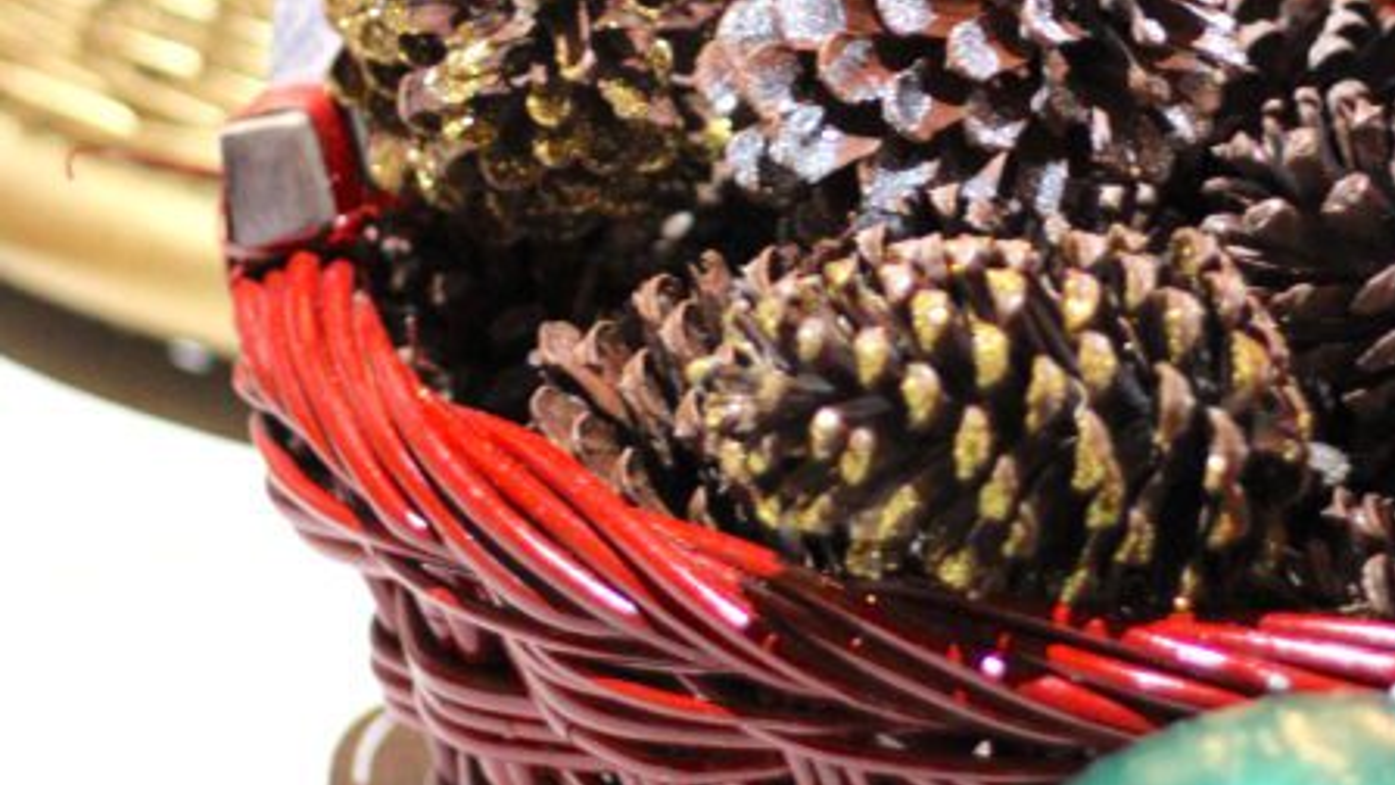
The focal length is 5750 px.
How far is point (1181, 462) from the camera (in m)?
0.810
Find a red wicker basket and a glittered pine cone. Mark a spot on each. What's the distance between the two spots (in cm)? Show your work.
Red wicker basket: at (829, 699), depth ≈ 80.4 cm
Glittered pine cone: at (1013, 422), depth ≈ 79.8 cm
Offset across the image ≈ 4.7 cm
Depth offset = 80.4 - 79.8 = 0.6 cm
Total distance = √(offset across the image² + depth offset²) = √(4.7² + 0.6²) = 4.7 cm
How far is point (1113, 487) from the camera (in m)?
0.802
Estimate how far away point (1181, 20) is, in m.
0.873
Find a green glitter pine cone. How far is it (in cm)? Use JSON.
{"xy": [543, 14], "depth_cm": 88.5}
